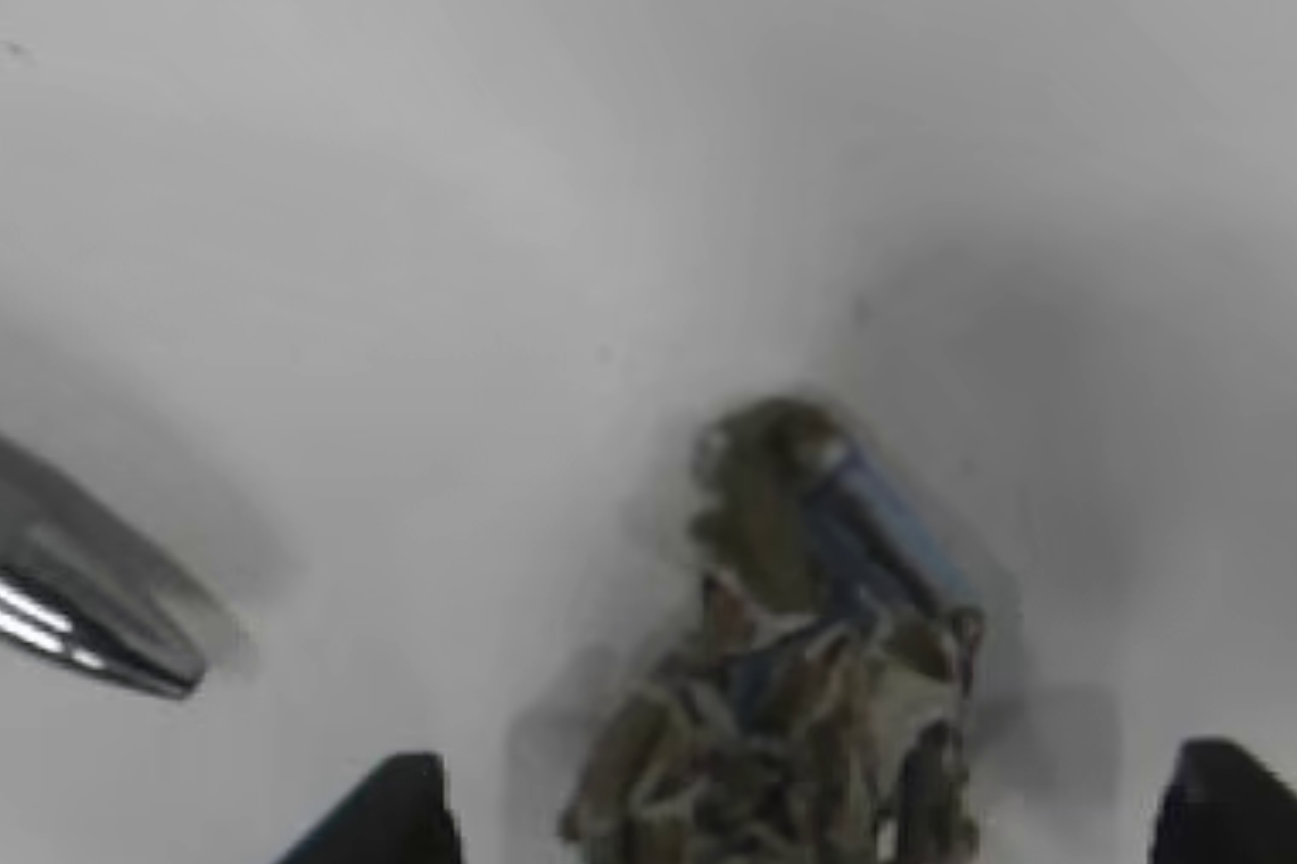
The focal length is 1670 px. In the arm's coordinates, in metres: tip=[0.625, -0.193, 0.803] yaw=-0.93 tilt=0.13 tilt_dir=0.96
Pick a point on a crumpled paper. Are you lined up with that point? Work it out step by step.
Crumpled paper: at (738, 852)
Going straight down, the gripper lands at: (795, 795)
Offset right in the image: about -0.004 m
Offset up in the image: about 0.003 m
Image right, in the arm's axes = (cos(yaw), sin(yaw)) = (cos(-0.93), sin(-0.93)) = (0.598, -0.802)
Image up, in the arm's axes = (-sin(yaw), cos(yaw)) = (0.802, 0.598)
Move = offset right * image right + offset up * image up = -0.004 * (0.598, -0.802) + 0.003 * (0.802, 0.598) = (0.000, 0.005) m
Target = tip + move = (0.625, -0.193) + (0.000, 0.005) = (0.625, -0.188) m
Distance to move = sqrt(0.000^2 + 0.005^2) = 0.005 m
Lined up (within 0.02 m)? 0.005 < 0.02, so yes
